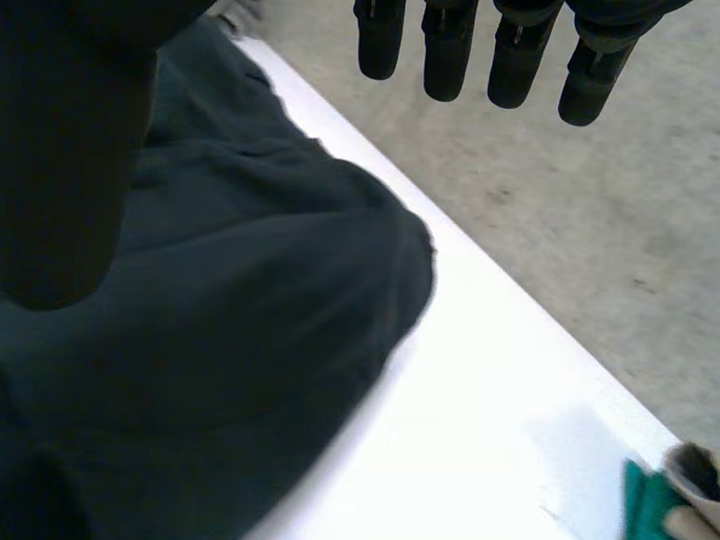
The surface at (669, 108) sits 50.7 cm from the camera.
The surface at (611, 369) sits 59.3 cm from the camera.
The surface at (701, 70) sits 48.2 cm from the camera.
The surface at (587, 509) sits 31.9 cm from the camera.
